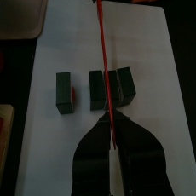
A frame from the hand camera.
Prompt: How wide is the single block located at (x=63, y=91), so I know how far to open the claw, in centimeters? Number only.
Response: 1.8

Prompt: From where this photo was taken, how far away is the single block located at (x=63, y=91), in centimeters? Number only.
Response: 17.1

